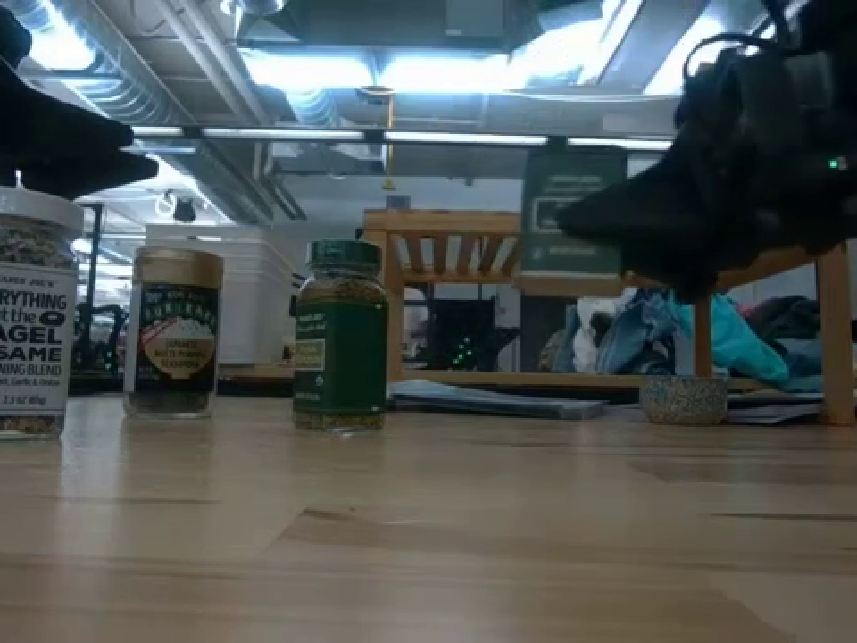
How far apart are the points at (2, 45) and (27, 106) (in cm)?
8.3
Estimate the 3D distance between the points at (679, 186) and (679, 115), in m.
0.085
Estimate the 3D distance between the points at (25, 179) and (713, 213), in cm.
46.8
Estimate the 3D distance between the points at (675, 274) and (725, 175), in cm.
7.4
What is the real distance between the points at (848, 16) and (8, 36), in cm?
50.2
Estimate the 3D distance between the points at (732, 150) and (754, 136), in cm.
3.1
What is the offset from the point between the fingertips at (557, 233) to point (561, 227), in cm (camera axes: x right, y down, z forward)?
-0.2, 0.0, -1.8
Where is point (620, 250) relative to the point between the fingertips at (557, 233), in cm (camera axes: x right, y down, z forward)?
3.8, 1.0, 0.5
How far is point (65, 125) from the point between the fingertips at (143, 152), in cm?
5.9
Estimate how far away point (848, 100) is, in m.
0.316
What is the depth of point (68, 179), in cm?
43.2
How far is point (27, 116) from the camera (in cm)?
34.3
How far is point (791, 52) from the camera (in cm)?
29.8
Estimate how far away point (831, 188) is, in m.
0.289
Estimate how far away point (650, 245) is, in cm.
34.5
